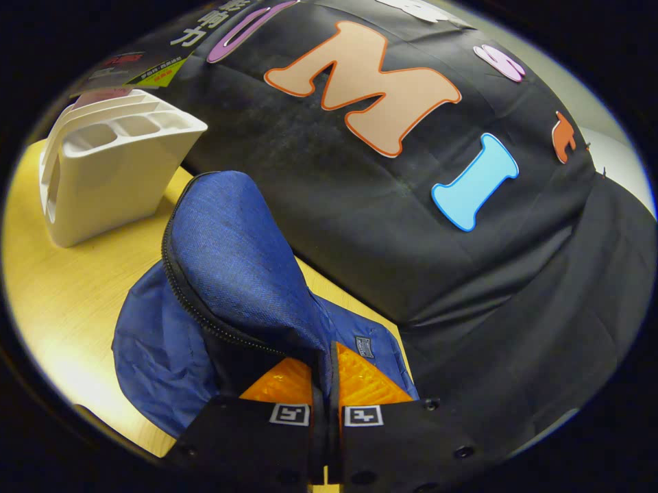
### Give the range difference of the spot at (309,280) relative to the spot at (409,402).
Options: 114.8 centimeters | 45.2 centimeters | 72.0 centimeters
45.2 centimeters

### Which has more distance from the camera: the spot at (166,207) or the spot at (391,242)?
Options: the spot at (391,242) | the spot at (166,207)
the spot at (391,242)

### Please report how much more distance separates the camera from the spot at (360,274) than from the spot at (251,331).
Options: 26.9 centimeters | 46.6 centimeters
46.6 centimeters

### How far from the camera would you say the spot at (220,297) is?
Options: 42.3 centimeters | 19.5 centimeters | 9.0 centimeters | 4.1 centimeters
9.0 centimeters

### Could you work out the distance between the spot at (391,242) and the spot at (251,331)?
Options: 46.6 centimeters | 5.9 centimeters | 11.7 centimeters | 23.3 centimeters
46.6 centimeters

